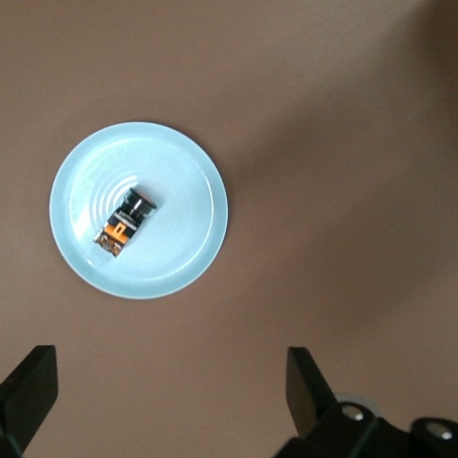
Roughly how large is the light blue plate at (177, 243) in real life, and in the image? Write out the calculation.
Physical size ≈ 18.5 cm
Edge pixels: (49, 210), (227, 210)
Apparent size = 227 - 49 = 178 px
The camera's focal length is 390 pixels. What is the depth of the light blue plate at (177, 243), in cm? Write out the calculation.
Depth = focal length × physical size / apparent size = 390 × 18.5 / 178 = 40.5 cm
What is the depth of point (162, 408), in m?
0.46
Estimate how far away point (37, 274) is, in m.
0.43
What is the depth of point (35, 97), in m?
0.41
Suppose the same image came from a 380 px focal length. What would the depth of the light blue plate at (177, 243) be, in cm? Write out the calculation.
Depth = focal length × physical size / apparent size = 380 × 18.5 / 178 = 39.5 cm
